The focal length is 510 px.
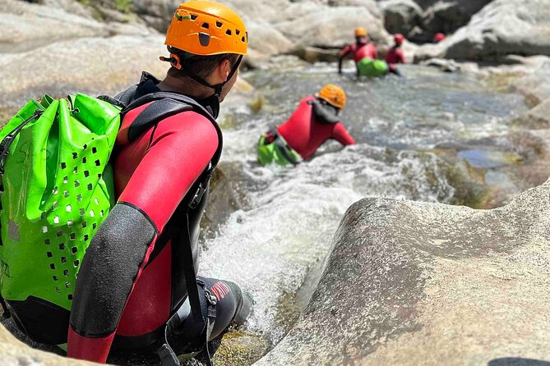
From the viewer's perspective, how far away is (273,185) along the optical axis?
607 cm

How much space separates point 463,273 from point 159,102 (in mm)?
1492

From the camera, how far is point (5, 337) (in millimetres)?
1450

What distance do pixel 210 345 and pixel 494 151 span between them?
5.86 meters

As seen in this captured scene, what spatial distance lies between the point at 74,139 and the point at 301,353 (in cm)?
127

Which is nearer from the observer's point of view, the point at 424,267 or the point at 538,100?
the point at 424,267

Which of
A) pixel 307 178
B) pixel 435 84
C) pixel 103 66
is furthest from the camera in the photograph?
pixel 435 84

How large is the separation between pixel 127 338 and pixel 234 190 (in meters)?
3.42

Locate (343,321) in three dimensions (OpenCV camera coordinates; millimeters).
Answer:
(299, 607, 2240)

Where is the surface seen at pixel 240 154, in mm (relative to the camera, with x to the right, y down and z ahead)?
(-469, -385, 6941)

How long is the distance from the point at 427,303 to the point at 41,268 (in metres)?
1.49

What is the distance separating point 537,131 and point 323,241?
190 inches

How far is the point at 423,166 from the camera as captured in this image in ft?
21.2

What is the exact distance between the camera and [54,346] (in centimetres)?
231

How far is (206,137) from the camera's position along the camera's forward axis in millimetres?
1829

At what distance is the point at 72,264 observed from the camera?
1835 millimetres

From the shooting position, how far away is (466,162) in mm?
6691

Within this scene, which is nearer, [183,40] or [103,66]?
[183,40]

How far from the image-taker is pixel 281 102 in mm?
10484

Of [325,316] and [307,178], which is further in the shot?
[307,178]

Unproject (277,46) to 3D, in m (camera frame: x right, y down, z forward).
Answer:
(0.08, -4.57, 17.06)

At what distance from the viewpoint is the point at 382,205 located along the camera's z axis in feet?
9.61

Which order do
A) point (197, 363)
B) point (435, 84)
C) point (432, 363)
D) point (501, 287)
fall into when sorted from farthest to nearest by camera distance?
1. point (435, 84)
2. point (197, 363)
3. point (501, 287)
4. point (432, 363)
